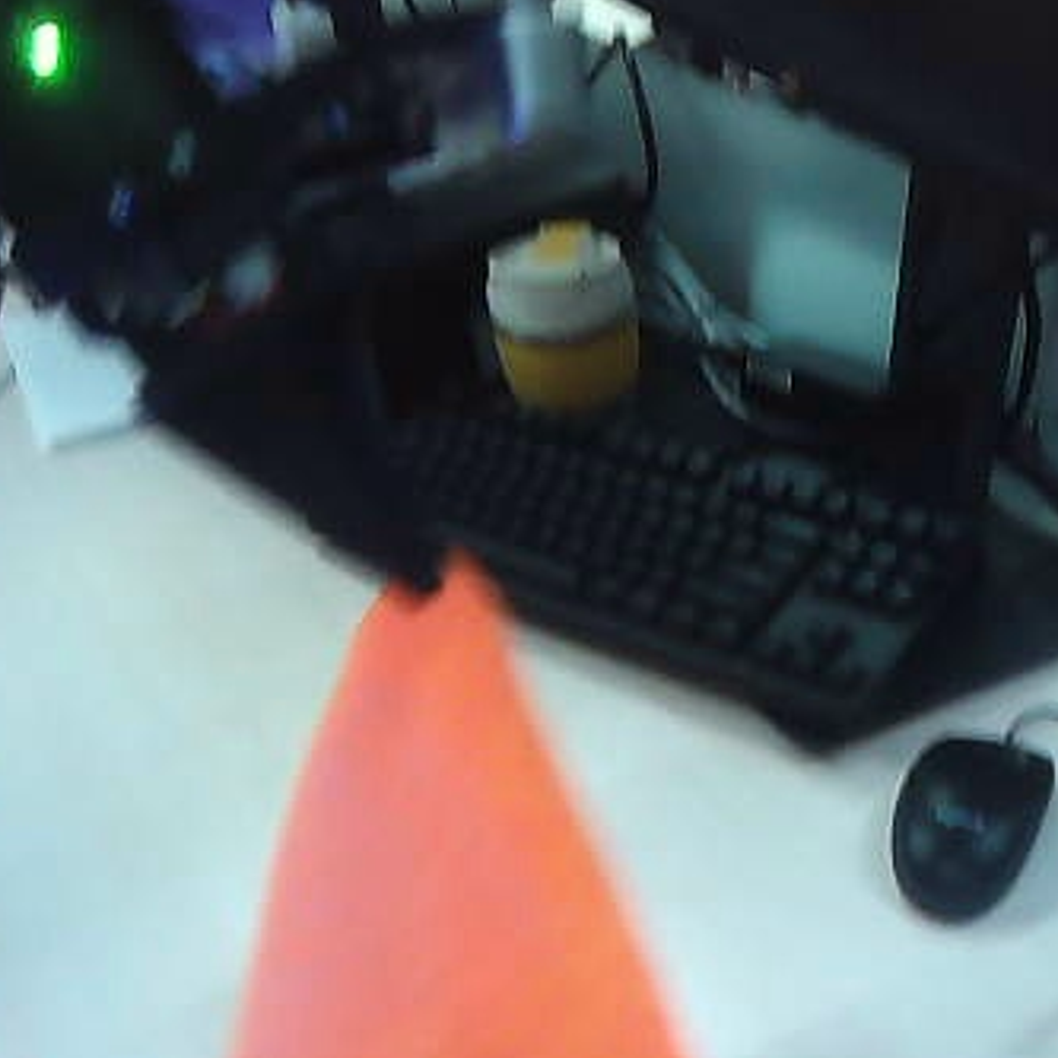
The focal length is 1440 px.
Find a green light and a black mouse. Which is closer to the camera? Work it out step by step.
Green light: pixel (42, 36), depth ~ 28.4 cm
Black mouse: pixel (973, 795), depth ~ 61.2 cm
Compare the depths: 28.4 < 61.2
Closer to the camera: green light
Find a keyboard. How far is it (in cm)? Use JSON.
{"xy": [764, 576], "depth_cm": 71.4}
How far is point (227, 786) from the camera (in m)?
0.69
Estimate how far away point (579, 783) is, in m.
0.68
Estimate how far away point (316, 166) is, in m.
0.31
